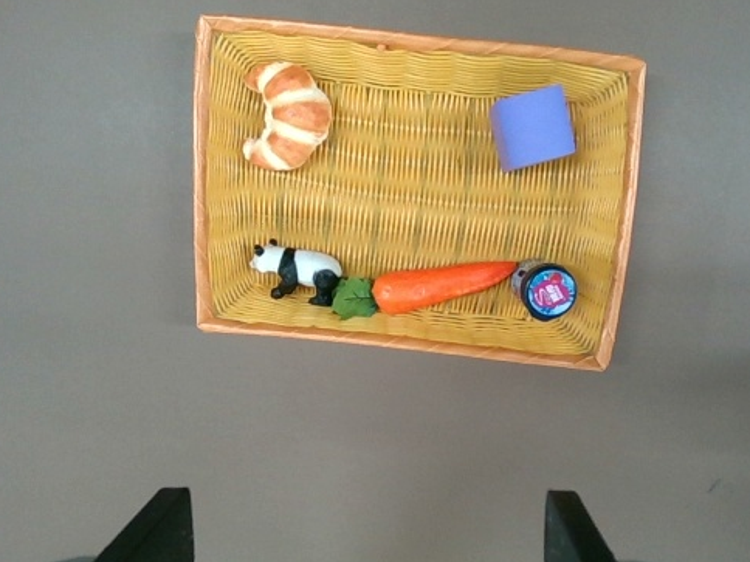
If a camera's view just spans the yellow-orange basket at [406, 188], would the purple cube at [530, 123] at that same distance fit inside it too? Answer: yes
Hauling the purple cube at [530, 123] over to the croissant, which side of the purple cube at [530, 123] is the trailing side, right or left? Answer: right
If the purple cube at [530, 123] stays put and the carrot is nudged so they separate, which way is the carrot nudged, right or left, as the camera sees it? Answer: left
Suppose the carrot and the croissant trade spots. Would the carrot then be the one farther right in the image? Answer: no
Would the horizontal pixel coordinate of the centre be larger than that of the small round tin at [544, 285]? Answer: no
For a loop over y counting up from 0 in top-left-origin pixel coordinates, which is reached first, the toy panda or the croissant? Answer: the croissant
